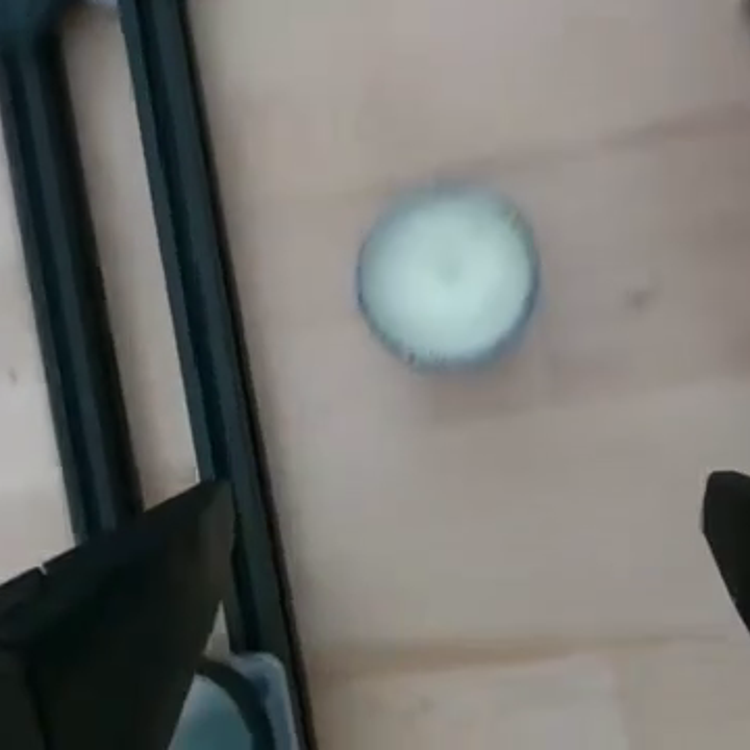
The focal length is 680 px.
Input: distance from fingertips to the small round white candle? [centimeters] Just the number.
Output: 12.9
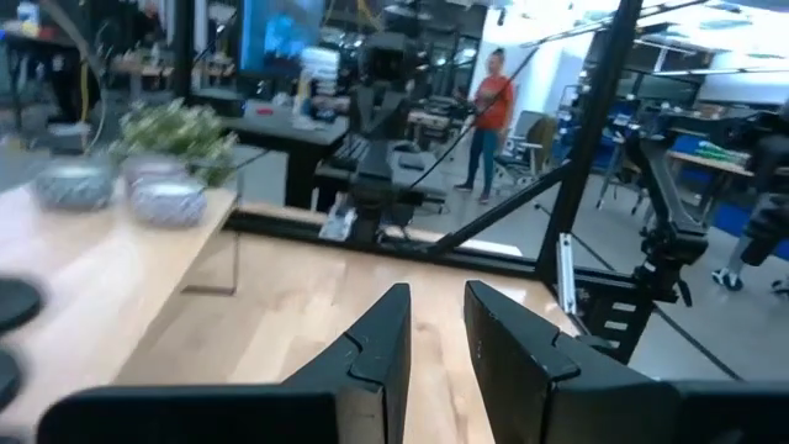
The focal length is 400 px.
Input: distance from fingertips to the patterned round cup at x=72, y=185? [centimeters] Just the number.
Output: 39.4
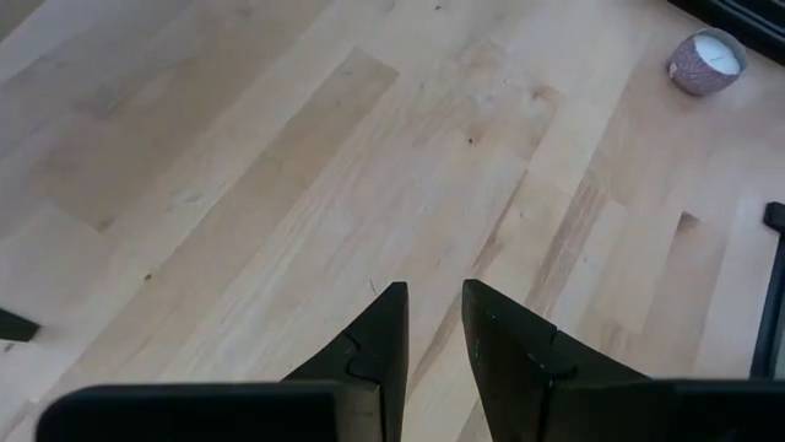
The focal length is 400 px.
Input: distance from fingertips to the patterned round cup? [centimeters] Just the number.
Output: 43.4
